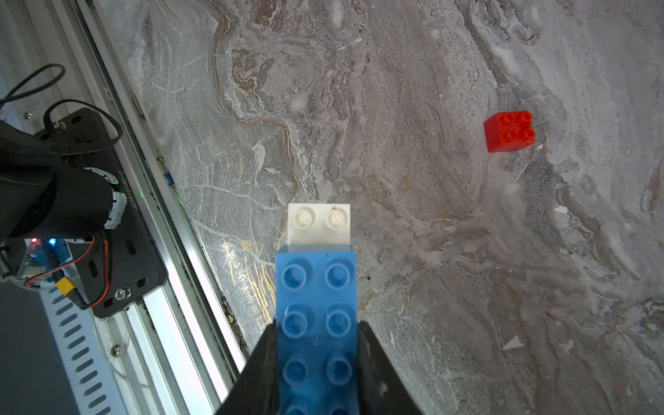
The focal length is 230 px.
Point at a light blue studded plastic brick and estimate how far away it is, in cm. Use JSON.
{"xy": [316, 283], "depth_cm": 8.5}
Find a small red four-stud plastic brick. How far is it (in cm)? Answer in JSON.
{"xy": [508, 127], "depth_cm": 22.8}
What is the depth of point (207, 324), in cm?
22.8
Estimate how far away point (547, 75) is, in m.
0.255
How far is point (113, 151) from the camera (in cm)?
24.7
